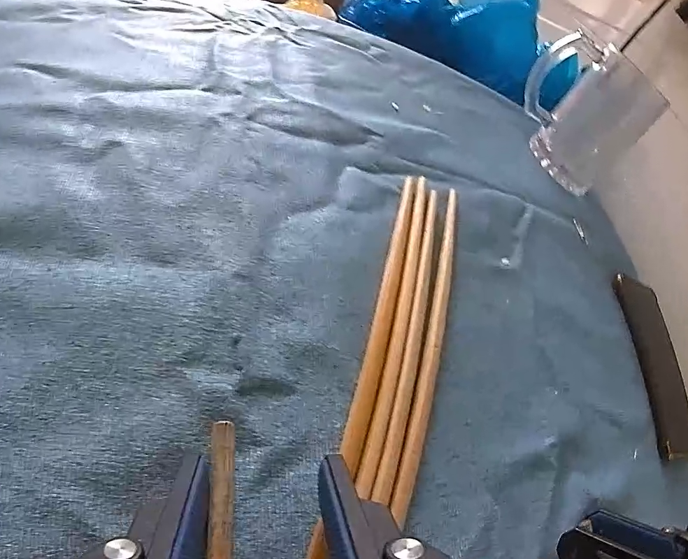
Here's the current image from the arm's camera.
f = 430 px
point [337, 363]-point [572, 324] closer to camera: Point [337, 363].
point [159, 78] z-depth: 0.215 metres.
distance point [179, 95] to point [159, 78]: 0.022 metres.
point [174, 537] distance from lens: 0.070 metres.
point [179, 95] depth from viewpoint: 0.211 metres.
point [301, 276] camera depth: 0.173 metres.
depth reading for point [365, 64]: 0.330 metres.
